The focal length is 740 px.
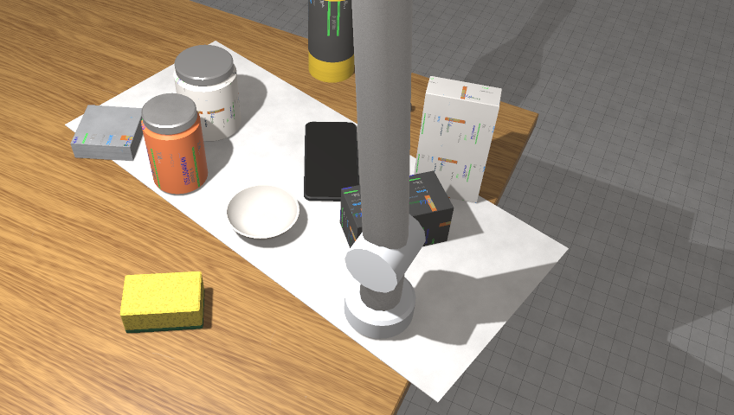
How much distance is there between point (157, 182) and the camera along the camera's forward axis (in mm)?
1004

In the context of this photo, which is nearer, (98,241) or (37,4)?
(98,241)

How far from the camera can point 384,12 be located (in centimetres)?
58.3

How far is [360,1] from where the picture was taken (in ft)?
1.915

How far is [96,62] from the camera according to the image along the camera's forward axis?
120.5cm

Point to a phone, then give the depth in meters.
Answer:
[330,160], 1.065 meters

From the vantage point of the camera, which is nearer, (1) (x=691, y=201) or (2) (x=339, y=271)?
(2) (x=339, y=271)

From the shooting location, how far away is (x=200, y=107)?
1.036 meters

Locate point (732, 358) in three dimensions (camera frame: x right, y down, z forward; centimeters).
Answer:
(85.0, 35.1, 171.7)

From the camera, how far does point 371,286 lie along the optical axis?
81.2 cm

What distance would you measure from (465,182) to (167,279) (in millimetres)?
412

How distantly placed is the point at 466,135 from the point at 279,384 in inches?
15.30

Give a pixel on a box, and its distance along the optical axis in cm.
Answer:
[457,134], 95.1 cm

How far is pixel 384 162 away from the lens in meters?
0.693

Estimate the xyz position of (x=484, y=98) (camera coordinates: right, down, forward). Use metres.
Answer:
(0.145, -0.136, 0.914)

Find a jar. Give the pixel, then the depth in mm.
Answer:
(210, 88), 1017 mm

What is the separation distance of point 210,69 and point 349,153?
0.747ft

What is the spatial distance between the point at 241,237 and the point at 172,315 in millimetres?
161

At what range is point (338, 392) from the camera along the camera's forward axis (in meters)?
0.825

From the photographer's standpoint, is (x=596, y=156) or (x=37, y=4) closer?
(x=37, y=4)
